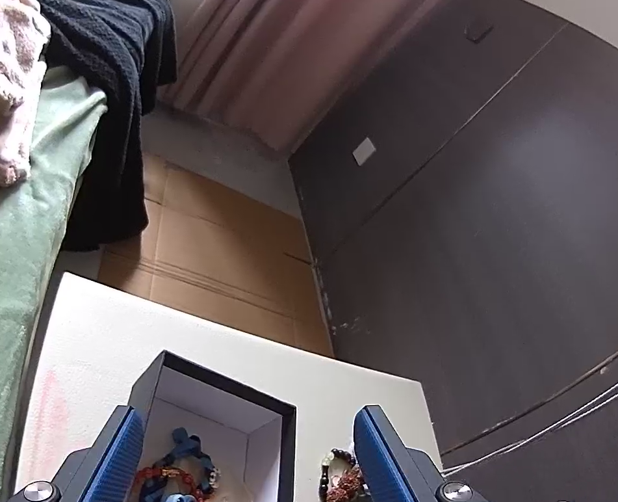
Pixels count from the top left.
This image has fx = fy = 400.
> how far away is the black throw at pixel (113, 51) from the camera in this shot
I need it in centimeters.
approximately 49.9 cm
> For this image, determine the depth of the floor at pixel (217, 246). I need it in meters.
approximately 1.118 m
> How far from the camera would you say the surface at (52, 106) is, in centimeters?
approximately 38.7 cm
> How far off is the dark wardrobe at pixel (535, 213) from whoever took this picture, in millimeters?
approximately 796 mm
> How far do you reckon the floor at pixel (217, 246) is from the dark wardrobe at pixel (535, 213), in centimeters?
approximately 83.9 cm
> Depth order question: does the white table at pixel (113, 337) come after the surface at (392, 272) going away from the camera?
no
